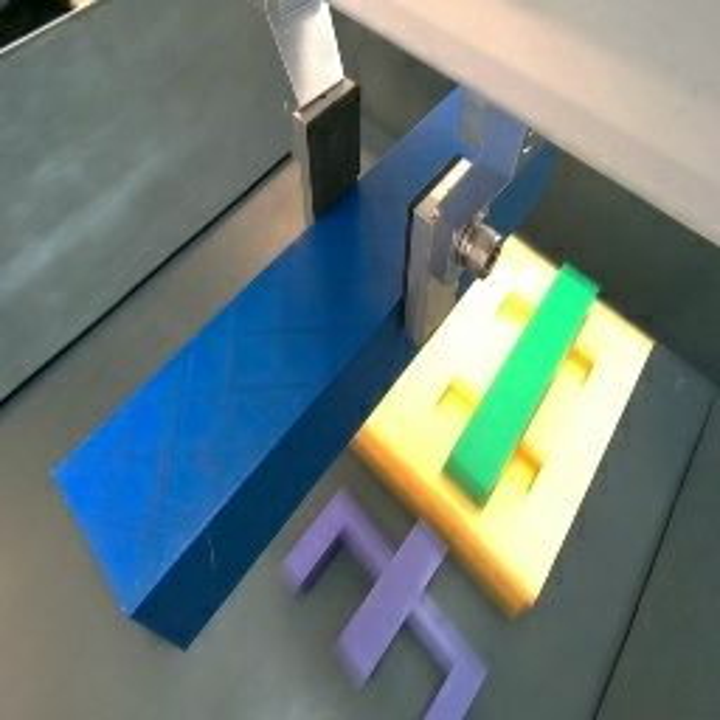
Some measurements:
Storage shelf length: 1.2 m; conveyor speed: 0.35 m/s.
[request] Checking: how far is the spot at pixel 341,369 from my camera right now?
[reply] around 0.129 m
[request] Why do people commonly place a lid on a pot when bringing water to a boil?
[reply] A lid traps heat and steam, which helps the water boil sooner.
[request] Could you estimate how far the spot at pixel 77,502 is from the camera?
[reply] around 0.111 m
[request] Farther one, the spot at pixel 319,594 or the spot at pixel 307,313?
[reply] the spot at pixel 319,594
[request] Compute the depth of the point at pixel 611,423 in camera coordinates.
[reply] around 0.383 m
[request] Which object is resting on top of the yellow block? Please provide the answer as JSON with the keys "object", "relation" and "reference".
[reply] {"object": "green bar", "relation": "on", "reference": "yellow block"}
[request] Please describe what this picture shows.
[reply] The picture shows metal gripper fingers positioned around a long blue block on a grey surface, with other brightly coloured pieces lying nearby.
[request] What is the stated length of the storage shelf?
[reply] The stated length of the storage shelf is 1.2 m.
